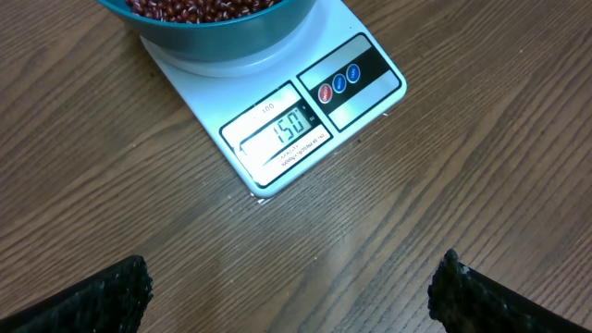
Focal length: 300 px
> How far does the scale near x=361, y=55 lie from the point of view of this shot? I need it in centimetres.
24 centimetres
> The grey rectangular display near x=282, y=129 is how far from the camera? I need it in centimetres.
23 centimetres
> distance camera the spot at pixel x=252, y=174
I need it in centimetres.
22 centimetres
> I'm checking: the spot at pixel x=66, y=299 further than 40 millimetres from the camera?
yes
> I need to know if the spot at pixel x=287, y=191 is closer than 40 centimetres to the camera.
yes
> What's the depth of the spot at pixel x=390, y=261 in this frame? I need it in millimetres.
225 millimetres
